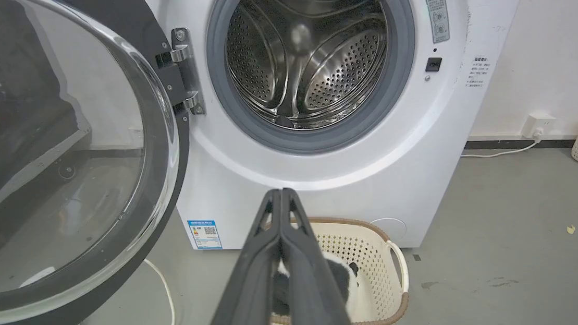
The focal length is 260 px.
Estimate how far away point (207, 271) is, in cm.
66.5
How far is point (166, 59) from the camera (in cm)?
37.7
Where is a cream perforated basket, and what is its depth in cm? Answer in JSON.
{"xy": [351, 239], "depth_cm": 60.3}
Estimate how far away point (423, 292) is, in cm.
60.0
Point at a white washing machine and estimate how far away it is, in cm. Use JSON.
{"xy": [344, 80], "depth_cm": 73.9}
